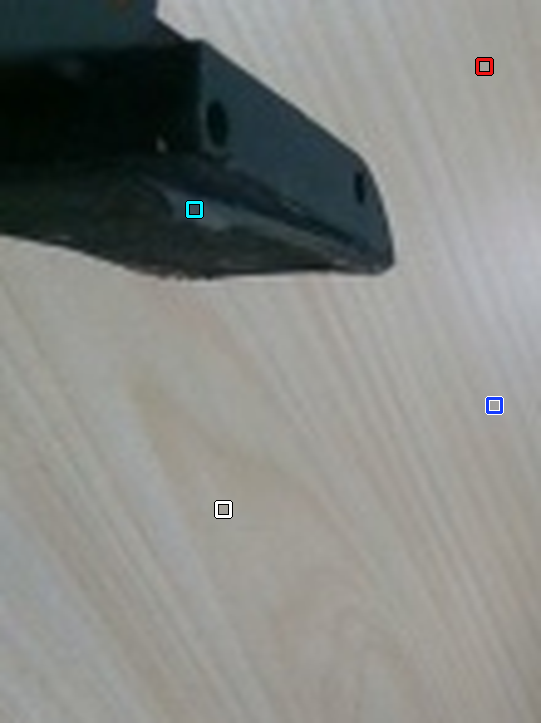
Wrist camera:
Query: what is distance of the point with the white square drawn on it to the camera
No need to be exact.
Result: It's roughly 8 inches from the lens.
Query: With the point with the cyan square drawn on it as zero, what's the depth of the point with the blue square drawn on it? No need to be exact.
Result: The point with the blue square drawn on it is farther by 8 inches.
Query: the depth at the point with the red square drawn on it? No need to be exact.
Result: The camera is 12 inches from the point with the red square drawn on it.
